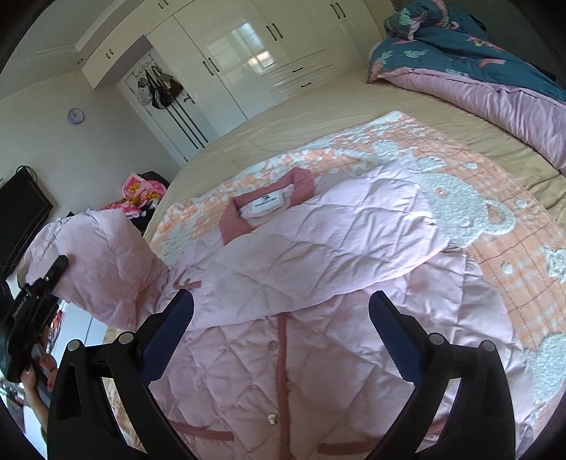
> Check whether the distance from the camera to the pink quilted jacket located at (318, 283) exceeds 47cm. Answer yes or no.
No
> How far into the scene is the bed located at (283, 127), counting from the camera (centimeters)? A rough figure will do. Number only.
92
> I want to know how far the bed located at (283, 127) is from the pink quilted jacket located at (318, 283). (in centimeters) A rough figure will do. Number only.
86
> hey which is further back, pixel (240, 167) or pixel (235, 98)
pixel (235, 98)
> Camera-to-pixel (162, 110) range (centimeters)? A rough figure will do. Number only.
246
> Range to pixel (306, 348) (centimeters)? A rough figure will do. Number only.
23
